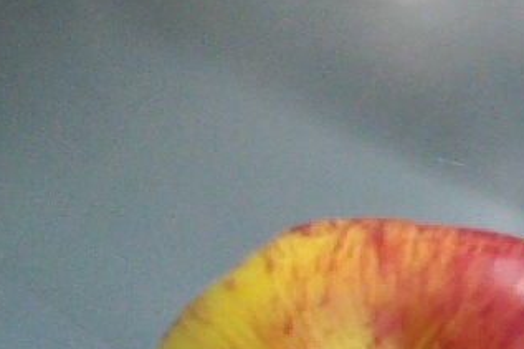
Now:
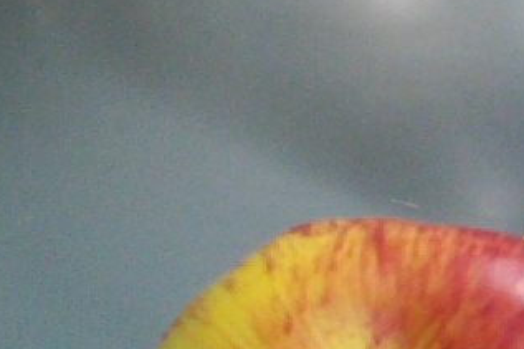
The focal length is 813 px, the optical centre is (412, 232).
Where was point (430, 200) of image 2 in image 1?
[474, 160]
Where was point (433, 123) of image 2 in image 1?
[473, 88]
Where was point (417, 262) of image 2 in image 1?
moved
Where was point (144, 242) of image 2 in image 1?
[201, 197]
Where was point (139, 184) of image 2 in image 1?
[193, 144]
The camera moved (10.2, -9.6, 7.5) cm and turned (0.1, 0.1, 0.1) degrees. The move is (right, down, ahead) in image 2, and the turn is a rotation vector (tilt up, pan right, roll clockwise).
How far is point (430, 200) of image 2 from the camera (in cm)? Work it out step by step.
In image 1: (474, 160)
Lens distortion: small
With the camera's turn undone = (474, 160) rotated by (-0.1, -0.1, -0.1) degrees = (472, 161)
Parallax in x = 472 − 430 = 42 px
Pixels from centre = 472 − 412 = 60 px
Depth = (focal length × move right − pixels from centre × move ahead) / parallax = (813 × 10.2 − 60 × 7.5) / 42 = (8292.6 − 450) / 42 = 7842.6 / 42 = 186.7 cm
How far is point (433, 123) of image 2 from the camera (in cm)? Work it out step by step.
In image 1: (473, 88)
Lens distortion: small
With the camera's turn undone = (473, 88) rotated by (-0.1, -0.1, -0.1) degrees = (471, 89)
Parallax in x = 471 − 433 = 38 px
Pixels from centre = 471 − 412 = 59 px
Depth = (focal length × move right − pixels from centre × move ahead) / parallax = (813 × 10.2 − 59 × 7.5) / 38 = (8292.6 − 442.5) / 38 = 7850.1 / 38 = 206.6 cm
